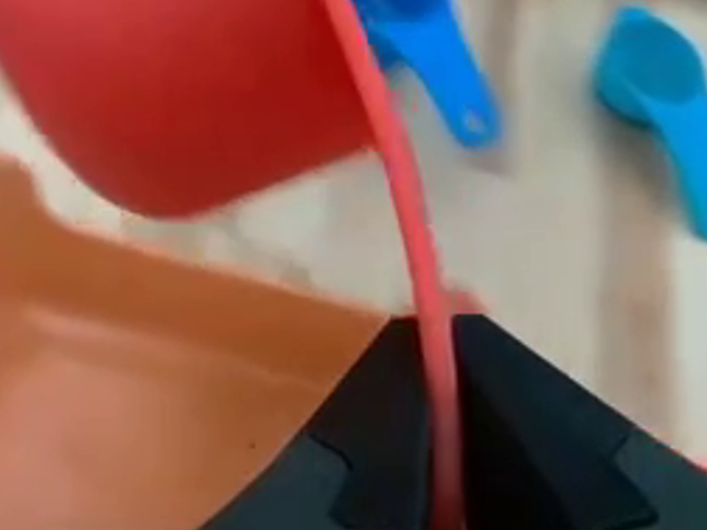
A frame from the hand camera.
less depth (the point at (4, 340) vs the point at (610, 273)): the point at (4, 340)
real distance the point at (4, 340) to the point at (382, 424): 11.5 in
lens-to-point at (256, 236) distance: 16.6 in
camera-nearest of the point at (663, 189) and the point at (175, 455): the point at (175, 455)
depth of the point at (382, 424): 3.0 in
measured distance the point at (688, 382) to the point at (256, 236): 8.5 in
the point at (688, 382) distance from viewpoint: 17.3 in
